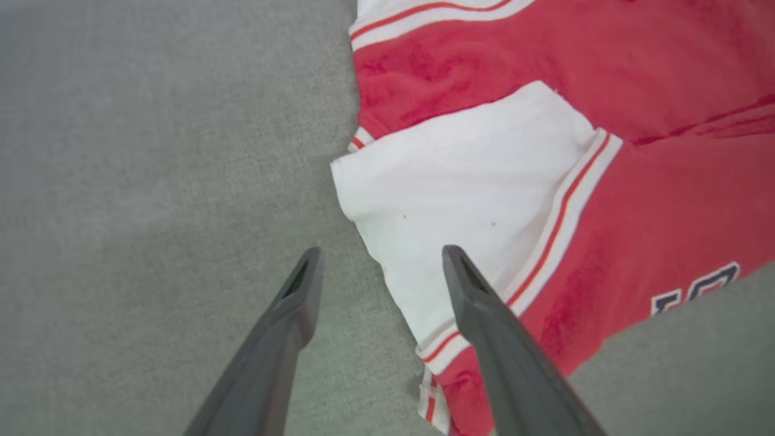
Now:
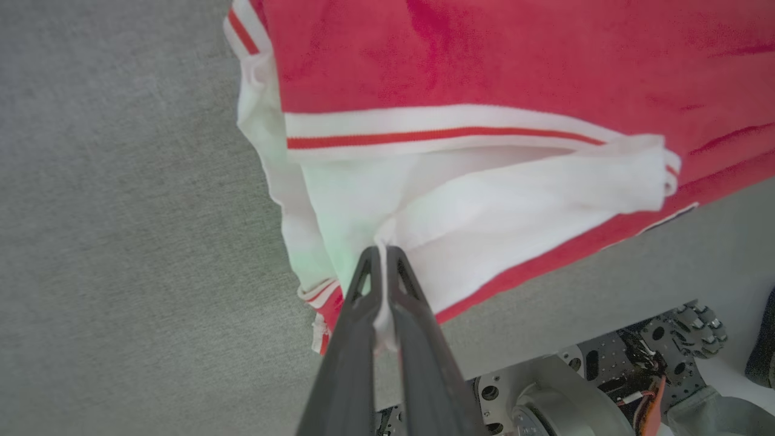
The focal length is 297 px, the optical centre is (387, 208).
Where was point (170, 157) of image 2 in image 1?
[333, 384]
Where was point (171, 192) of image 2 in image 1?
[330, 411]
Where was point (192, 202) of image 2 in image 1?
[345, 418]
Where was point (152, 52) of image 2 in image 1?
[328, 308]
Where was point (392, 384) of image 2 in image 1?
out of view
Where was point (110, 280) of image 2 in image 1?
out of view
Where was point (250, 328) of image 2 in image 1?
out of view
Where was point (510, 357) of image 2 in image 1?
out of view
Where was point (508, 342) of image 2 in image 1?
out of view
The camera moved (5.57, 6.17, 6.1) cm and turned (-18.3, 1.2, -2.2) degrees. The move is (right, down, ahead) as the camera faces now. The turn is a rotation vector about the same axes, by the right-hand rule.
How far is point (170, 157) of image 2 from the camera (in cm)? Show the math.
Match in image 1: (333, 384)
Lens distortion: small
With the camera's turn undone = (333, 384) rotated by (18.3, -1.2, 2.2) degrees = (329, 272)
Shift in x = 329 - 170 = 159 px
Pixels from centre = 329 - 387 = -58 px
Depth = (focal length · move right - pixels from centre · move ahead) / shift = (297 · 5.57 - (-58) · 6.1) / 159 = (1654.29 - (-353.8)) / 159 = 2008.09 / 159 = 12.6 cm
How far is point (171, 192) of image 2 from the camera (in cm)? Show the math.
Match in image 1: (330, 411)
Lens distortion: small
With the camera's turn undone = (330, 411) rotated by (18.3, -1.2, 2.2) degrees = (327, 292)
Shift in x = 327 - 171 = 156 px
Pixels from centre = 327 - 387 = -60 px
Depth = (focal length · move right - pixels from centre · move ahead) / shift = (297 · 5.57 - (-60) · 6.1) / 156 = (1654.29 - (-366)) / 156 = 2020.29 / 156 = 13.0 cm
